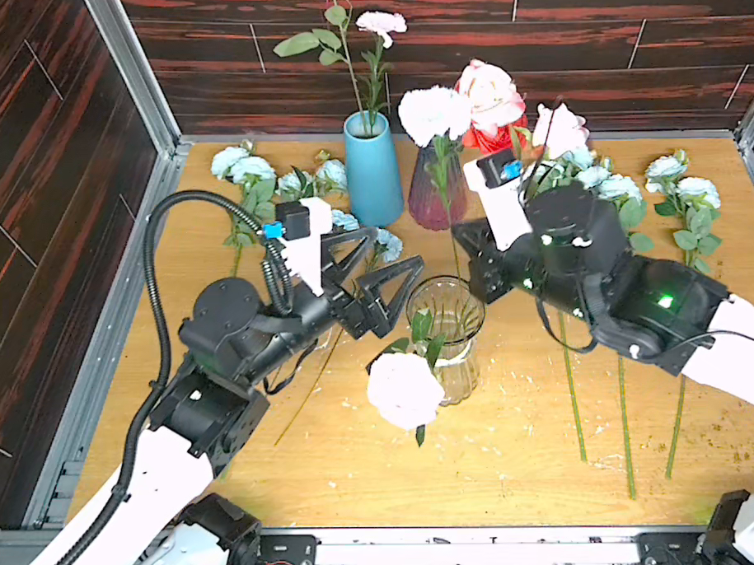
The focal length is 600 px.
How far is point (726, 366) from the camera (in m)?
0.454
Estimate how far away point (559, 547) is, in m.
0.781
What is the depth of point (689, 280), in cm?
49.4
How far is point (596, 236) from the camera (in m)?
0.466
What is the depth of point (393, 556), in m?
0.774
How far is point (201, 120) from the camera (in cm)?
123.8
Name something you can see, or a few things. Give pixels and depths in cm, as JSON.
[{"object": "pink carnation flower", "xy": [386, 23], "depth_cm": 89.2}]
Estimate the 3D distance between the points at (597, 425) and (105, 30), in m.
1.011
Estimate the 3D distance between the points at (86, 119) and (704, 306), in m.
0.936
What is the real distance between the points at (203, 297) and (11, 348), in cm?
46.6
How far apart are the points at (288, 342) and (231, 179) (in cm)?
59.8
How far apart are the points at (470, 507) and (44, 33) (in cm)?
89.6
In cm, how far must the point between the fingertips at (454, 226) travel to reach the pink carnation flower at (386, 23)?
36.7
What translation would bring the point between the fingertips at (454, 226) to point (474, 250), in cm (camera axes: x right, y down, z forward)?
1.4, 1.8, -10.6
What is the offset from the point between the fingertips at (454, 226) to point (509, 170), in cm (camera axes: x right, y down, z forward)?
4.6, -5.8, -12.3
